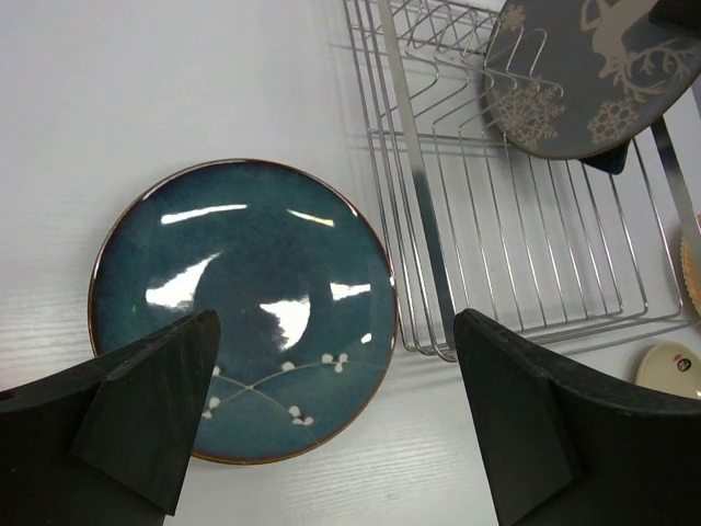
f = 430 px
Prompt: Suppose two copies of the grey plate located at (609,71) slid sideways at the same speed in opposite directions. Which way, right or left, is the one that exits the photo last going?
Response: left

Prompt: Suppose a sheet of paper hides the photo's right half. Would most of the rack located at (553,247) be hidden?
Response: yes

